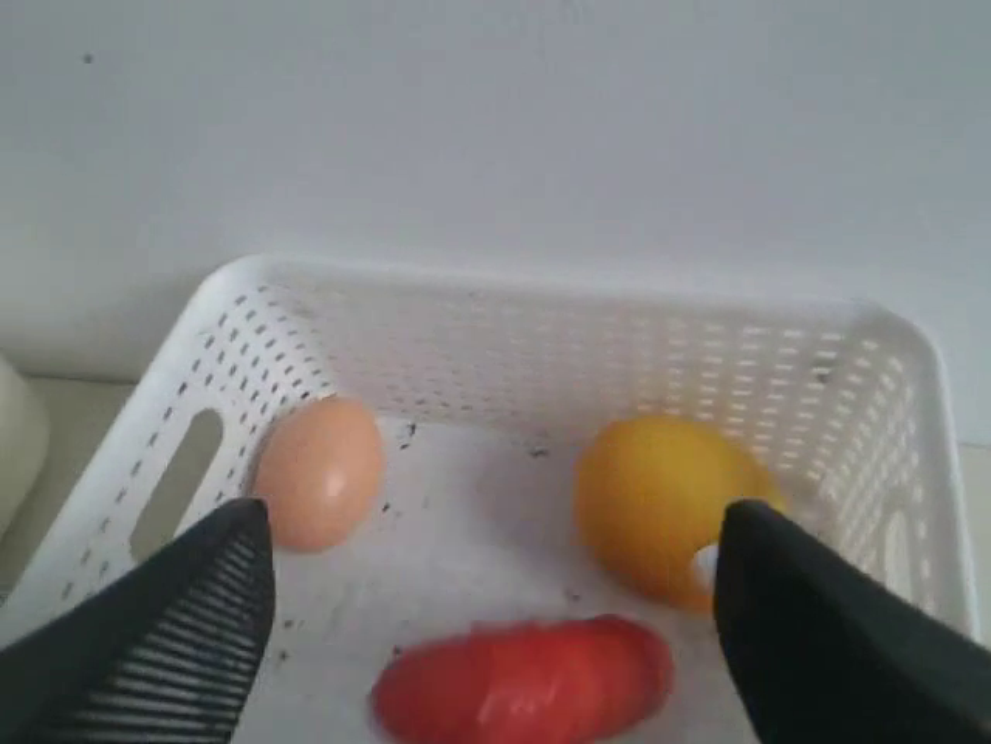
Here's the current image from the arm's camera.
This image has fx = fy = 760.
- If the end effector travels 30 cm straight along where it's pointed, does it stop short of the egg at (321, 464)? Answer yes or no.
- No
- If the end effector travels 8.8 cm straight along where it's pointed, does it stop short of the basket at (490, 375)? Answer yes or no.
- Yes
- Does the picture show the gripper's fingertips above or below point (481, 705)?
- Above
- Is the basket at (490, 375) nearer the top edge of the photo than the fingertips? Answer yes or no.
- Yes
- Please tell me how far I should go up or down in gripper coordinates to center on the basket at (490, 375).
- Down by 1.2 in
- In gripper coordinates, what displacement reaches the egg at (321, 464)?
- Left by 2.3 in, down by 2.2 in, forward by 5.0 in
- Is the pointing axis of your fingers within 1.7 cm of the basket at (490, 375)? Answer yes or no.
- No
